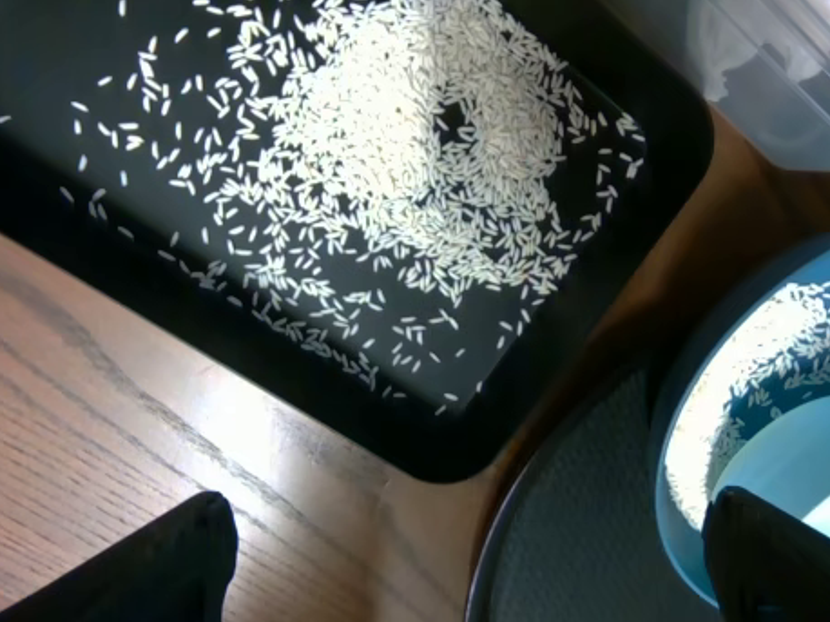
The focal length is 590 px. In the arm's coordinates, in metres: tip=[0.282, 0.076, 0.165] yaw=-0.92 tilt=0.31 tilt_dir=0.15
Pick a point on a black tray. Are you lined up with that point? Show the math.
Black tray: at (441, 447)
Where the gripper would land: (411, 314)
Error right in the image ≈ 0.012 m
Error up in the image ≈ -0.060 m
Image right, in the arm's axes = (cos(yaw), sin(yaw)) = (cos(-0.92), sin(-0.92)) = (0.606, -0.796)
Image up, in the arm's axes = (-sin(yaw), cos(yaw)) = (0.796, 0.606)
Move = error right * image right + error up * image up = 0.012 * (0.606, -0.796) + (-0.060) * (0.796, 0.606) = (-0.040, -0.046) m
New position = tip + move = (0.282, 0.076) + (-0.040, -0.046) = (0.242, 0.030) m
Length of the move = sqrt((-0.040)^2 + (-0.046)^2) = 0.061 m
Lined up (within 0.02 m)? 0.061 >= 0.02, so no
